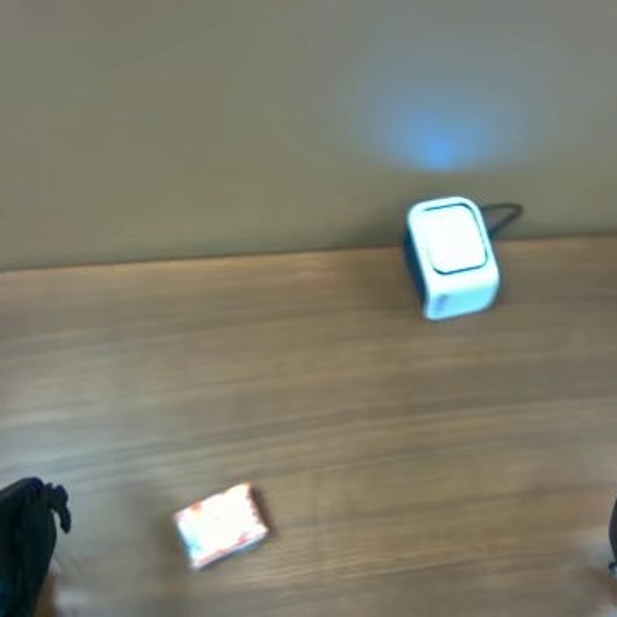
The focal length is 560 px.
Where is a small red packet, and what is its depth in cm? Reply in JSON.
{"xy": [221, 528], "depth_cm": 50.5}
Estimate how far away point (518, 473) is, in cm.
58.2
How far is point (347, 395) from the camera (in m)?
0.617
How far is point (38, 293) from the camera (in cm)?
66.1
